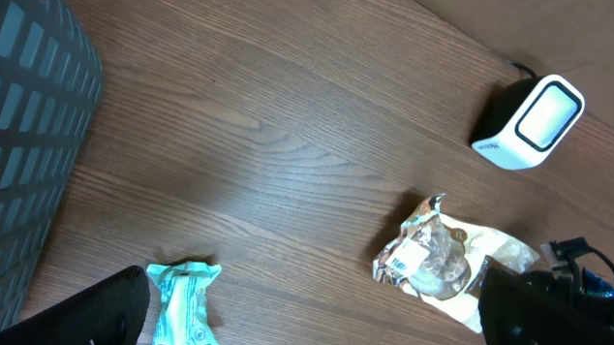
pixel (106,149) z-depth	350 millimetres
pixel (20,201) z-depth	242 millimetres
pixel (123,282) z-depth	80 millimetres
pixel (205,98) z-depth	379 millimetres
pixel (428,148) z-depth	470 millimetres
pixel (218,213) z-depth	388 millimetres
